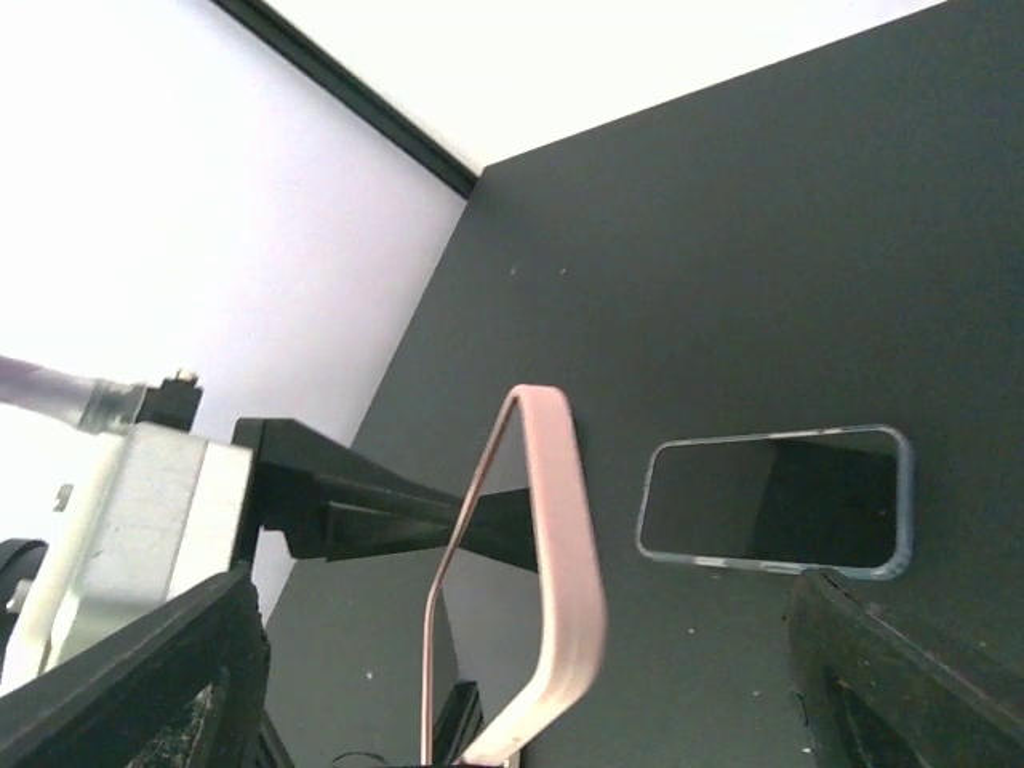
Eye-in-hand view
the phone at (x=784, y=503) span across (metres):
0.075
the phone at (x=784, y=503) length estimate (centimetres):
14.9
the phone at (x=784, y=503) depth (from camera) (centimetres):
32.9
